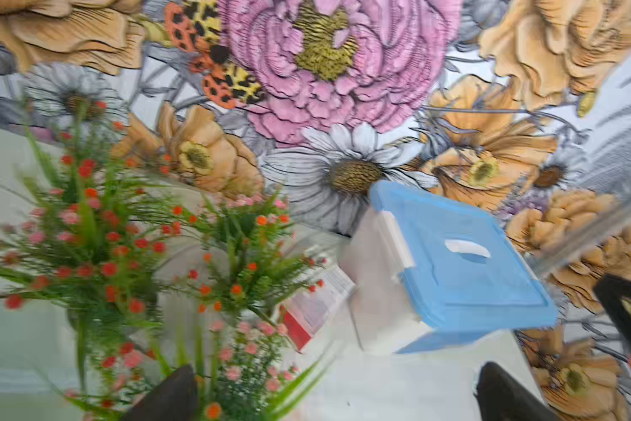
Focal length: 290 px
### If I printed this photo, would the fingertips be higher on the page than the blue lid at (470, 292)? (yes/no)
No

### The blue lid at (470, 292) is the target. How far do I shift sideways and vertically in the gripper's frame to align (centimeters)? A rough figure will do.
Right 18 centimeters and down 18 centimeters

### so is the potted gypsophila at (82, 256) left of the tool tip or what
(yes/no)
Yes

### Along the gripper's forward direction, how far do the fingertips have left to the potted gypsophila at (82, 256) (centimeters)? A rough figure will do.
Roughly 13 centimeters

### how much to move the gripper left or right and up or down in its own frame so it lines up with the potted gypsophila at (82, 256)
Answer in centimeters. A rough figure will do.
Left 21 centimeters and down 4 centimeters

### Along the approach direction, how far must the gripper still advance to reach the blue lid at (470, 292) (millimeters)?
Roughly 252 millimeters

